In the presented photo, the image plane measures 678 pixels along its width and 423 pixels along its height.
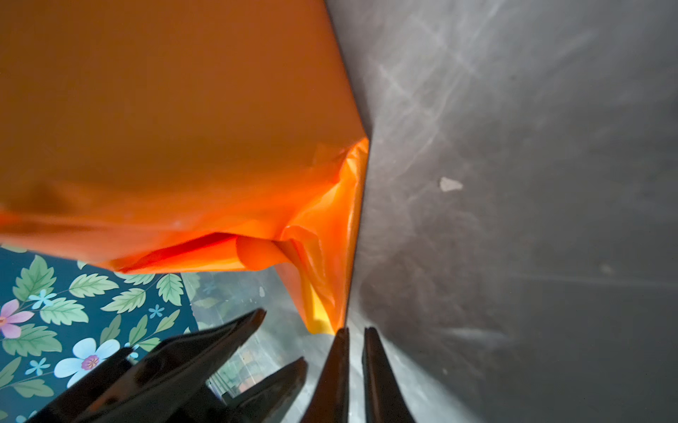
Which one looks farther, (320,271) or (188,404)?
(188,404)

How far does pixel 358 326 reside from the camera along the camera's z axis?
0.111m

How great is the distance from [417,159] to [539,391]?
66 millimetres

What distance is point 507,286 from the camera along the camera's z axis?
6.1cm

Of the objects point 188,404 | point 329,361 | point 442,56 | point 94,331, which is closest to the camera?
point 442,56

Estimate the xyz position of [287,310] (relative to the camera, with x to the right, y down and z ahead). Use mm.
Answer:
(-46, 69, 163)

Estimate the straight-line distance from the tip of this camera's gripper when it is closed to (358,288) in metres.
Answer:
0.019

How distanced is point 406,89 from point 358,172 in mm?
28

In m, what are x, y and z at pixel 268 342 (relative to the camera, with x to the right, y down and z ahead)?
(-0.077, 0.115, 0.209)

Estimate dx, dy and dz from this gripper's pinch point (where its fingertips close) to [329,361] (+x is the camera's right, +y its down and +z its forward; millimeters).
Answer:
(-8, -1, -15)

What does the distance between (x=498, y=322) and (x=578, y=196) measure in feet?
0.120

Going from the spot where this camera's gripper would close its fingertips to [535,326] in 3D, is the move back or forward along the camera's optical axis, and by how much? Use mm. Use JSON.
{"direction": "back", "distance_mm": 36}

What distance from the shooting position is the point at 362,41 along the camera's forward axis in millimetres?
73

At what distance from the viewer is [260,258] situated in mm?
103

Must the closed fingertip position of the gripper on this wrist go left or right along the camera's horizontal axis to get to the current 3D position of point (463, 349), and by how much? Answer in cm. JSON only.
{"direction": "right", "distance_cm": 3.5}

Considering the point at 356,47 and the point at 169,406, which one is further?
the point at 169,406

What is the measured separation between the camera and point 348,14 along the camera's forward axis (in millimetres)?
74

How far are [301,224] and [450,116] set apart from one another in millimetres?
70

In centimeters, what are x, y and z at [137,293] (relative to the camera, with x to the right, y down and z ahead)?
(-51.3, 19.7, 55.4)

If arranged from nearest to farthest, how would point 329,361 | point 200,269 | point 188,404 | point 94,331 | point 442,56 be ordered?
point 442,56 → point 329,361 → point 200,269 → point 188,404 → point 94,331

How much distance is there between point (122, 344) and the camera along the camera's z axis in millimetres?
526

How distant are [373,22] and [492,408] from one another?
0.115 m

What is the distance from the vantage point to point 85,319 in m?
0.499

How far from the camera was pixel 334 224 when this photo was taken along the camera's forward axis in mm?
95

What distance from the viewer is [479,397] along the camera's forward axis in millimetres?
75

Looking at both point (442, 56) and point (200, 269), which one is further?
point (200, 269)
